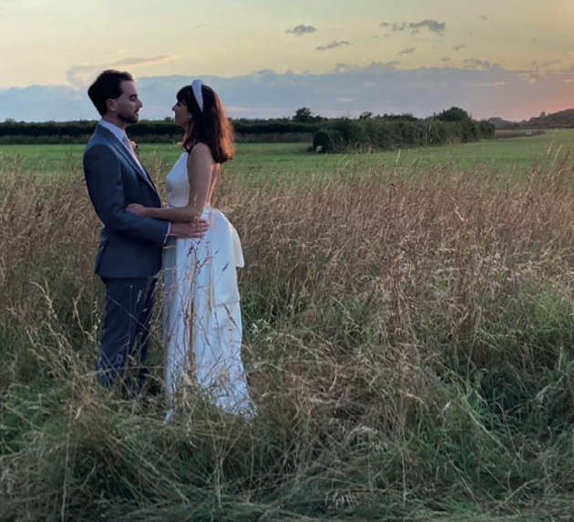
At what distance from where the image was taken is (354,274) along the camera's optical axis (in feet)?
16.7

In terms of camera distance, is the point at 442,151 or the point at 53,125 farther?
the point at 53,125

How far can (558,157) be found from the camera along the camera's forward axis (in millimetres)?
9039

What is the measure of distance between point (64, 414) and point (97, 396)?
188 millimetres

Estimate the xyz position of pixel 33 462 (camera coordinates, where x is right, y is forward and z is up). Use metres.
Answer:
(-1.11, 2.94, -0.88)

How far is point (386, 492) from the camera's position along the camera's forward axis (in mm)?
2867

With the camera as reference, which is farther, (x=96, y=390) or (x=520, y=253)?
(x=520, y=253)

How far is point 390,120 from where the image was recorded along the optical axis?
18.8 m

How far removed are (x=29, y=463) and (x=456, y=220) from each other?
4.55m

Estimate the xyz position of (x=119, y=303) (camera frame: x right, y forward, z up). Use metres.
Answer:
(-0.94, 3.75, -0.24)

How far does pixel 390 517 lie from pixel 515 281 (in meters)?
2.44

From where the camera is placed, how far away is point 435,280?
4.66 metres

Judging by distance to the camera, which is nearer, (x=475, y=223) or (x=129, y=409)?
(x=129, y=409)

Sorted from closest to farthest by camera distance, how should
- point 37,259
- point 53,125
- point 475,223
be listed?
1. point 37,259
2. point 475,223
3. point 53,125

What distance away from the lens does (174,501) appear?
2820 mm

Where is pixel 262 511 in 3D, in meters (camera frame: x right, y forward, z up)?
(-0.10, 2.74, -1.02)

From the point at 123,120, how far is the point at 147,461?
1.87m

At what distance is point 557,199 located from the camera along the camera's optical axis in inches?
295

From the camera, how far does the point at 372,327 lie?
402 centimetres

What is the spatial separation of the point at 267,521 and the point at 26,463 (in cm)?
111

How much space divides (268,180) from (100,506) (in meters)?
5.43

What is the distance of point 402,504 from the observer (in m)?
2.78

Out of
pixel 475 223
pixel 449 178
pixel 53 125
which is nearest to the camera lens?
pixel 475 223
